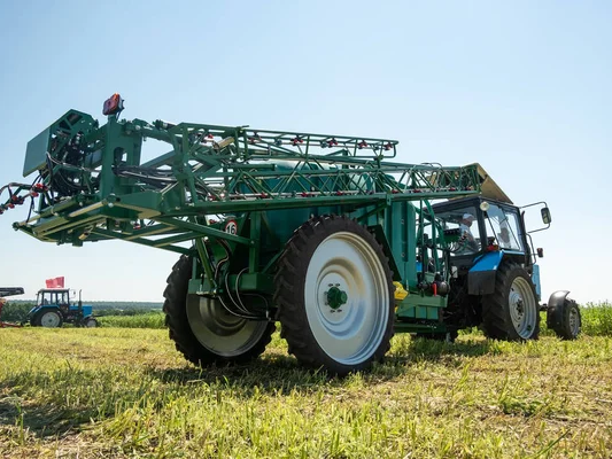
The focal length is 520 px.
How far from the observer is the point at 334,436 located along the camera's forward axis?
7.74 feet

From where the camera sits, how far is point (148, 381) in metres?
4.30

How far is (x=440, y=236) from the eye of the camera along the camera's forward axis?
828cm

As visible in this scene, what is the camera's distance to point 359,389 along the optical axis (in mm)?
4122

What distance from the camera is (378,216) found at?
658cm

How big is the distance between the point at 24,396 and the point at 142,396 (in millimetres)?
1038

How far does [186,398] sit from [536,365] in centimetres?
374

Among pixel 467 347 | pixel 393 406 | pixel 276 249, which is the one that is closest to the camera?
pixel 393 406

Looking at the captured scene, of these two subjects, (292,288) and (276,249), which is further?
(276,249)

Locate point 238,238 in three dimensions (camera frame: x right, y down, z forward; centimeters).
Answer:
(-69, 9, 538)

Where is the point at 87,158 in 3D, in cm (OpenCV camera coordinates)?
(-204, -66, 497)

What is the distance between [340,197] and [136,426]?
11.6 feet

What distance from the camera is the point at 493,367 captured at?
528 centimetres

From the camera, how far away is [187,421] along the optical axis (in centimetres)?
275

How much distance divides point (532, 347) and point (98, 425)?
5.91m

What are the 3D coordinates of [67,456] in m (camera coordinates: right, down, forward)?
(-1.06, 1.01, 2.36)

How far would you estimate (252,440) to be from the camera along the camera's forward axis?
244 centimetres

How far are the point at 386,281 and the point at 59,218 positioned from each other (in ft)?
11.2

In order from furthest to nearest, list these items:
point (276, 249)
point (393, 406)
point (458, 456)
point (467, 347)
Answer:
point (467, 347) > point (276, 249) > point (393, 406) > point (458, 456)

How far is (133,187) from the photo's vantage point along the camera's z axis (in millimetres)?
4799

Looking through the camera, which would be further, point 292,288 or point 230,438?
point 292,288

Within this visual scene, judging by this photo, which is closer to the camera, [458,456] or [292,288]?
[458,456]

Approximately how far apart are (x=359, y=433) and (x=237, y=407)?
89cm
